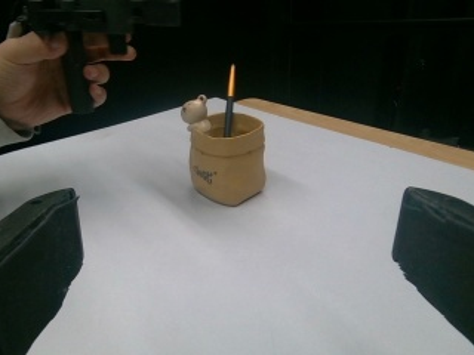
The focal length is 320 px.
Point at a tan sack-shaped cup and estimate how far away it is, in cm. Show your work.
Location: (227, 173)
Endpoints: (190, 159), (262, 159)
Apparent size = 262 - 190 = 72 px
Physical size: about 7.5 cm
Distance = focal length * physical size / apparent size = 320 * 7.5 / 72 = 33.3 cm
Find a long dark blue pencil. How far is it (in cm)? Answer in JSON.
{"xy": [230, 124], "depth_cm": 33.9}
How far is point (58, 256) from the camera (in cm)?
7.6
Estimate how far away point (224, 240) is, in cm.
28.9
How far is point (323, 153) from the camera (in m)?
0.43
